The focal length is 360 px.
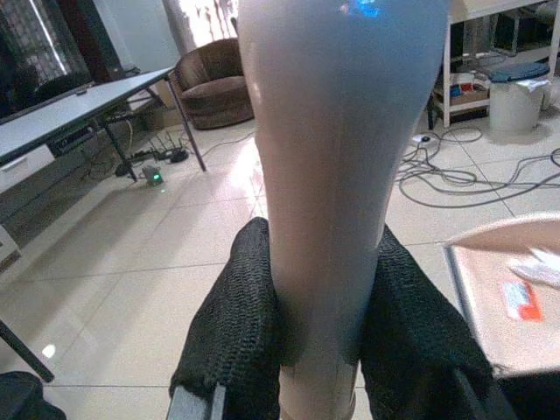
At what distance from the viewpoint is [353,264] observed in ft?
0.198

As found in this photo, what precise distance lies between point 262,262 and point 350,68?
0.038 m

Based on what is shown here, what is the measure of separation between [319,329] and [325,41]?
0.050m

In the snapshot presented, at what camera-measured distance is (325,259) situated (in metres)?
0.059

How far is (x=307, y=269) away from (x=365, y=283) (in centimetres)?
1.2

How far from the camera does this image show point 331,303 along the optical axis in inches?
2.50

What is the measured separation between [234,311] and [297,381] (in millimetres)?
31

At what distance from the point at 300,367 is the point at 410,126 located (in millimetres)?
54

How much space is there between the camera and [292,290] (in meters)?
0.064

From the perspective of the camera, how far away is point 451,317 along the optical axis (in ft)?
0.198

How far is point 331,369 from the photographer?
76 millimetres

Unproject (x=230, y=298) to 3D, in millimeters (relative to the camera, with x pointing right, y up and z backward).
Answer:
(-9, -15, -63)

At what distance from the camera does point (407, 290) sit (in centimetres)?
6.4

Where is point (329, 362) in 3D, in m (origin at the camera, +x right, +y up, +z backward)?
(0.010, -0.031, -0.074)

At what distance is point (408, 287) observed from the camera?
0.211 ft

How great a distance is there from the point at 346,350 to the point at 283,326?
0.048ft

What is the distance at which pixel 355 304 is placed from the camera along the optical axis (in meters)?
0.066

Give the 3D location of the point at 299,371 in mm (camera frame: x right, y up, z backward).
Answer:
(4, -34, -76)
